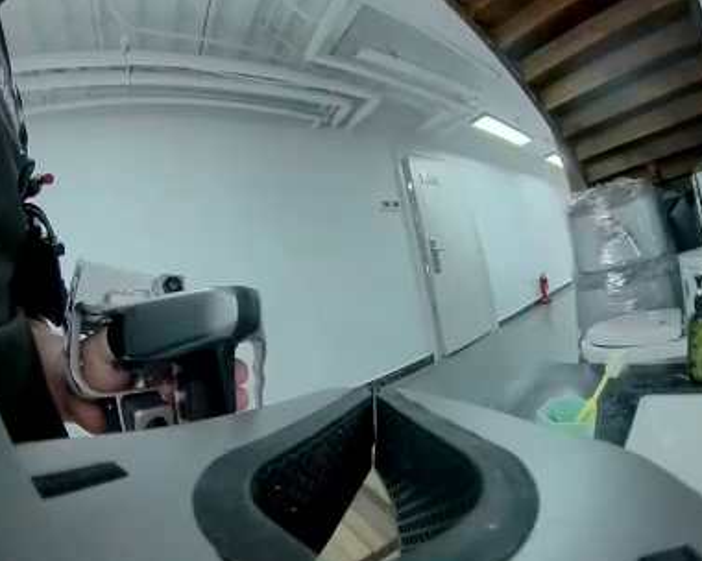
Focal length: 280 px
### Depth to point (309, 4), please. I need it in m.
1.27 meters.

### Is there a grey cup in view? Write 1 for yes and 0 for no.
0

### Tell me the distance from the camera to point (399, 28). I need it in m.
1.54 meters.

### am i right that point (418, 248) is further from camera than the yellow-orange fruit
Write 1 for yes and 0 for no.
Not in this picture.

